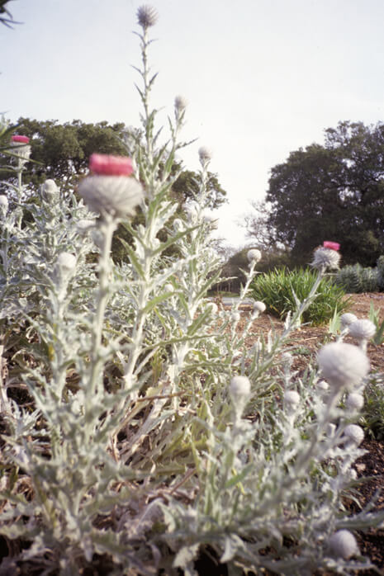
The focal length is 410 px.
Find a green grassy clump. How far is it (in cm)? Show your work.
Position in the image: (300, 287)
Edges: (252, 285), (348, 304)
Apparent size = √((348 - 252)² + (304 - 285)²) = 98 px
Real size ≈ 95.0 cm
Distance from the camera = focal length · real size / apparent size = 410 · 95.0 / 98 = 397.4 cm
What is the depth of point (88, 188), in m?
0.54
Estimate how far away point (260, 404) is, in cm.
137.4
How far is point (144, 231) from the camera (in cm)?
88.0
